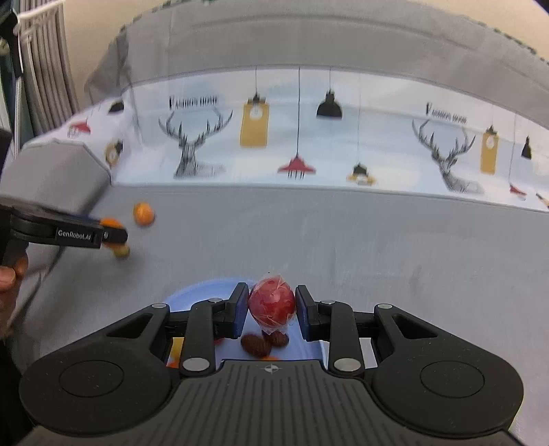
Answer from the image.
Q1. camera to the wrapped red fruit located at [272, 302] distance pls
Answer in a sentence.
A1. That's 13.1 centimetres.

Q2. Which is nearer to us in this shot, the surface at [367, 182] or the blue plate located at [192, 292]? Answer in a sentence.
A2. The blue plate located at [192, 292] is closer to the camera.

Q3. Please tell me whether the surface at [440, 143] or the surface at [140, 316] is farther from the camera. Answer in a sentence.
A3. The surface at [440, 143] is the more distant one.

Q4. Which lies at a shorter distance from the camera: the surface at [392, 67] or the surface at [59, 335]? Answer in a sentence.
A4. The surface at [59, 335] is in front.

